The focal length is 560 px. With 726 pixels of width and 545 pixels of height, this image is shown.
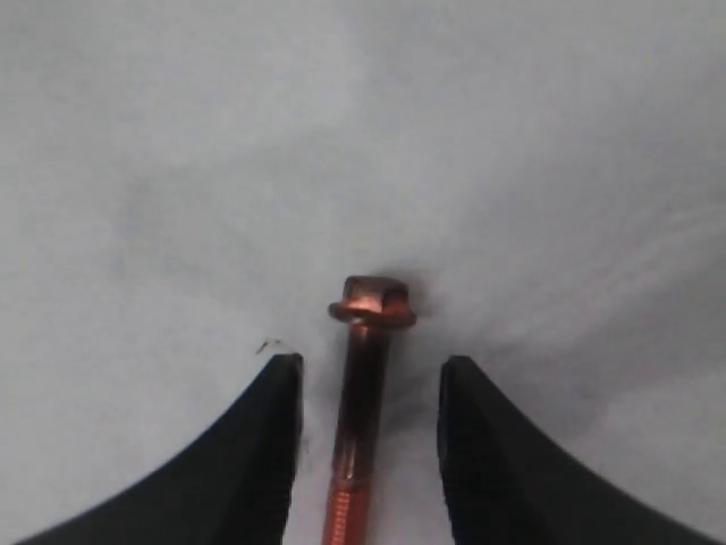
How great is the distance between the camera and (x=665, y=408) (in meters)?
0.127

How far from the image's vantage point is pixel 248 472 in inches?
2.89

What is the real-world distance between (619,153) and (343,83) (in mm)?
68

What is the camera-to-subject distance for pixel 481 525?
85 millimetres

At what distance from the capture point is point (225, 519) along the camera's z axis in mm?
62

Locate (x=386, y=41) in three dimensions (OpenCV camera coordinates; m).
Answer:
(0.004, -0.051, 0.137)

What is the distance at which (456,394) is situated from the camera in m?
0.101

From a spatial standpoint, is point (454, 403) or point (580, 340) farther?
point (580, 340)

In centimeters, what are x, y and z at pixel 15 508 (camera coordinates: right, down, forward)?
(-9.3, 6.8, 14.6)

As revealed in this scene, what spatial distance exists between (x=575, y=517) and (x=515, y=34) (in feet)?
0.354

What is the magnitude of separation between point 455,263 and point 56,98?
11.3 cm

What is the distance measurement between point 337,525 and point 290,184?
0.266 ft

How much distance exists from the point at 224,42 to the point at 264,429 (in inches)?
3.99

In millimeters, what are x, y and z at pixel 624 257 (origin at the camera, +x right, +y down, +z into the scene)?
(58, 2, 129)

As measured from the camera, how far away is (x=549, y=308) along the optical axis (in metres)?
0.130

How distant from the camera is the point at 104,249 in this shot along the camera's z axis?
14.5cm

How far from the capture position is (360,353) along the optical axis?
126 millimetres

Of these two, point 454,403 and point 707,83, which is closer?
point 454,403

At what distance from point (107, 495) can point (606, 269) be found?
0.445 feet

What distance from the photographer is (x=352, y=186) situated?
0.137 meters

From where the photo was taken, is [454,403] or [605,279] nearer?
[454,403]
